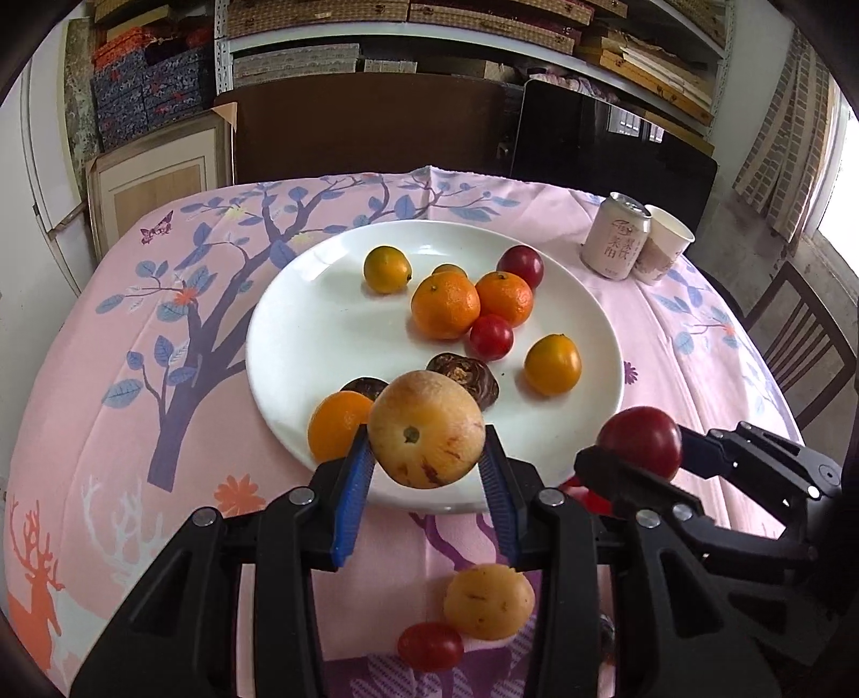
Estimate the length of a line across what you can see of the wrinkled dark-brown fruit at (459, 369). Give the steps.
Actual size ≈ 4.3 cm
Endpoints: (439, 354), (497, 397)
Size in pixels = sqrt((497 - 439)^2 + (397 - 354)^2) = 72 px
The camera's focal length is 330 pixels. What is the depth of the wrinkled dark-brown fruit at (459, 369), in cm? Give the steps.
Depth = focal length * actual size / size in pixels = 330 * 4.3 / 72 = 19.7 cm
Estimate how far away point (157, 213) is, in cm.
34.6
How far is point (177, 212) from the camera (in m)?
0.340
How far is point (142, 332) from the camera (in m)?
0.214
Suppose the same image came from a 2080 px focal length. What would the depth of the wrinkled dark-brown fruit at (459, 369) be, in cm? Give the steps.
Depth = focal length * actual size / size in pixels = 2080 * 4.3 / 72 = 124.2 cm
